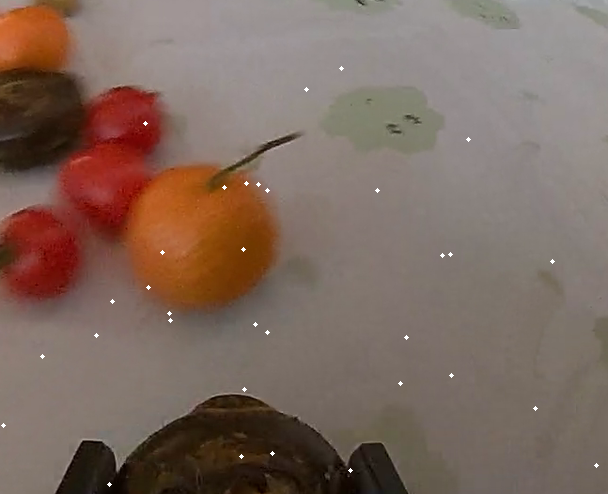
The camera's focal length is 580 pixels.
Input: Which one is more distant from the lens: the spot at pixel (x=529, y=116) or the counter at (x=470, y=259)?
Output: spot at pixel (x=529, y=116)
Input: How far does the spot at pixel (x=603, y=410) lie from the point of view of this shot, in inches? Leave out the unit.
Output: 7.0
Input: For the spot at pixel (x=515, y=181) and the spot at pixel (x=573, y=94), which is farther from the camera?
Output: spot at pixel (x=573, y=94)
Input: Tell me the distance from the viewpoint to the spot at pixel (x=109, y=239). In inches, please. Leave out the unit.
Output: 6.7
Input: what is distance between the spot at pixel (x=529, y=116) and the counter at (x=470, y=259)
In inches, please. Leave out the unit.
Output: 5.0
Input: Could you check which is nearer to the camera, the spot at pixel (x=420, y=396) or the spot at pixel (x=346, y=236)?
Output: spot at pixel (x=420, y=396)
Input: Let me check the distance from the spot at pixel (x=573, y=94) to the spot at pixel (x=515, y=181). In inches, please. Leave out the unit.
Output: 5.2
